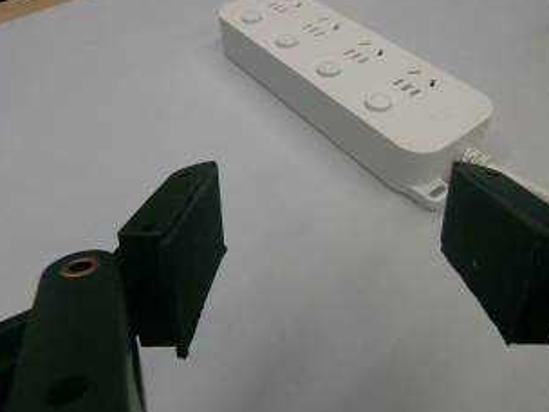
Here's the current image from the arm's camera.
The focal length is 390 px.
Which one is more in the foreground, the point at 13,304 or the point at 465,360?
Answer: point at 465,360
Depth-wise, the point at 483,111 or the point at 17,318: which comes first?
Answer: point at 17,318
Depth of the point at 474,239 from the viewer (millimetres)? A rough figure will do.
Answer: 89
Say how far the point at 465,360 is from the point at 483,111. (Unit: millimetres) A rough figure will do.
Answer: 128
Tell me the distance from the viewpoint to the point at 96,203. (Unit: millimetres) A rough figure will do.
Answer: 230
Could you tell me how far apart the point at 17,318 and the point at 474,239 really are (millimetres)? A rough figure will do.
Answer: 94
depth of the point at 502,82
(Unit: millimetres) A rough figure will do.
Answer: 262
The point at 96,203 is how far from the point at 502,82 (millimetres)? A rough figure will do.
Answer: 276
